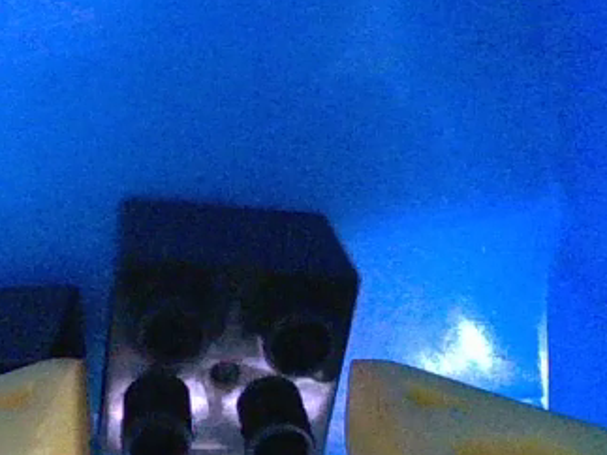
Operator: wrist cam: the black lego located at x=226, y=326 above or below the jaws' center line, how far
[mm] No need to be exact.
Robot: up: 6 millimeters
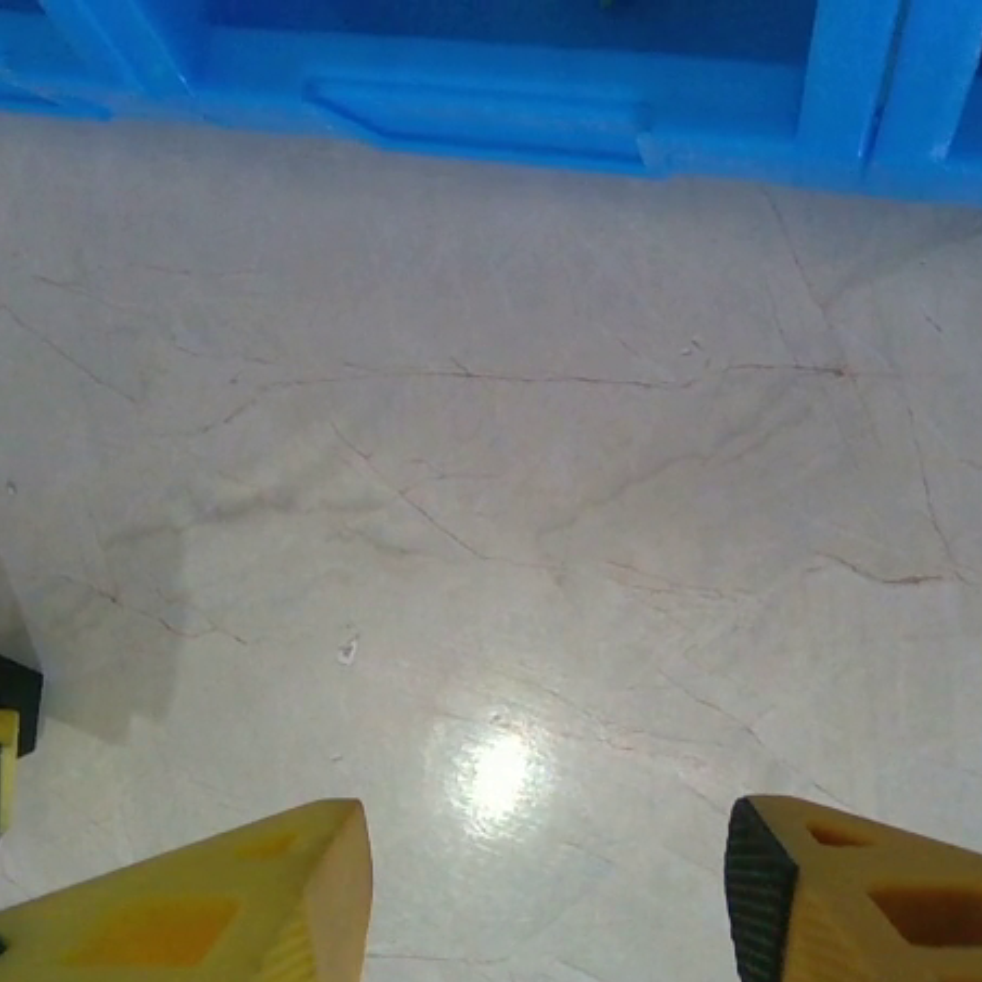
Operator: wrist cam: the blue tray located at x=504, y=111 above or below the jaws' center line, how far
[mm] No need to be exact.
Robot: up: 72 millimeters
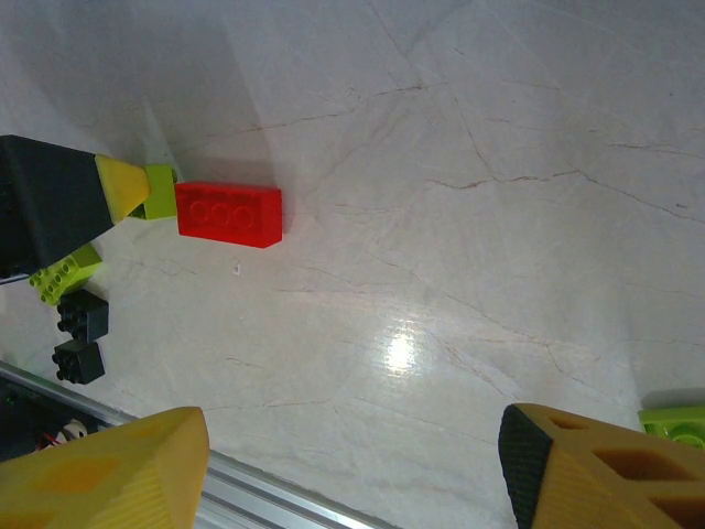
Operator: wrist cam: the metal rail located at x=288, y=501 above or below the jaws' center line, how far
[mm] No need to be exact.
Robot: down: 238 millimeters
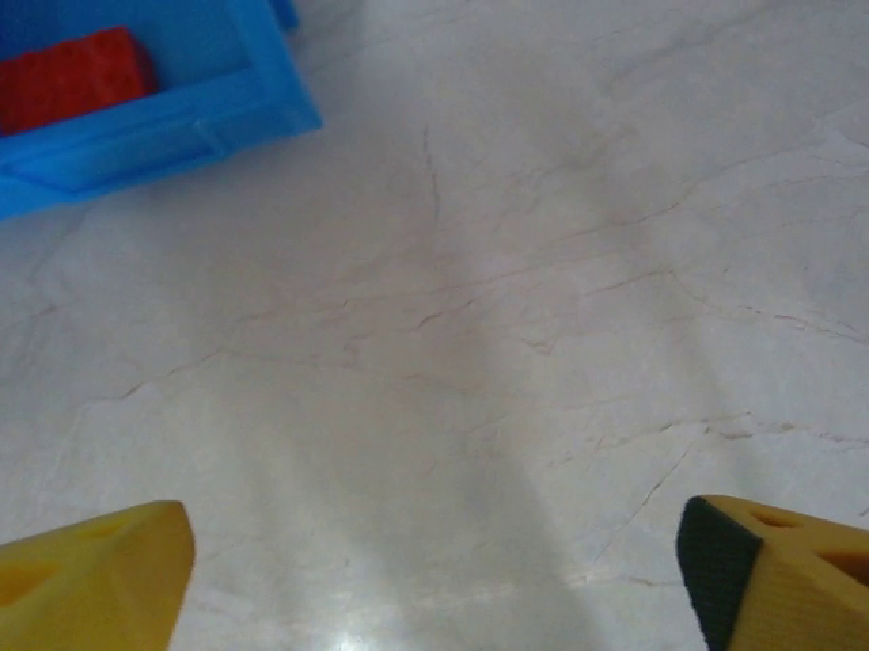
Operator: wrist cam: the red lego located at x=68, y=80 above or below the jaws' center line, how far
[mm] No need to be exact.
Robot: up: 68 millimeters
